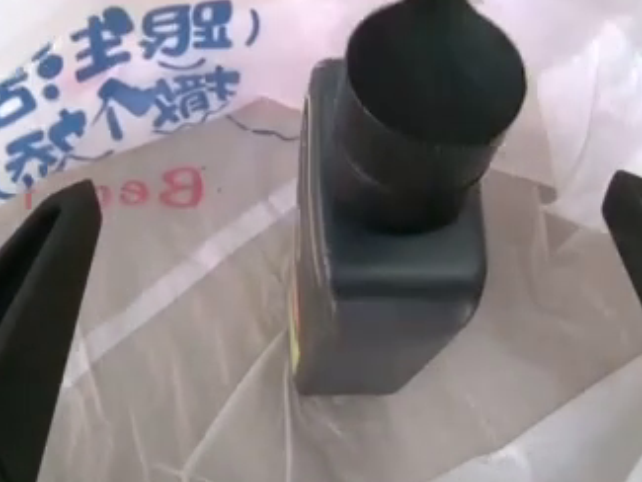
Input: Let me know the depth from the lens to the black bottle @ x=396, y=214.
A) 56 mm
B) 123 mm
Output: B)
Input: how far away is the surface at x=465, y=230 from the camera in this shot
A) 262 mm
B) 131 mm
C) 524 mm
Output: B)
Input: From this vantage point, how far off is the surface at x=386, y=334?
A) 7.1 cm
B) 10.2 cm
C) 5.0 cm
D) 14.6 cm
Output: D)
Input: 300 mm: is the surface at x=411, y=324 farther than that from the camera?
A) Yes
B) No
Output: B)
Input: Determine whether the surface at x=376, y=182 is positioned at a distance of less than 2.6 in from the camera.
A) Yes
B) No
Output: B)
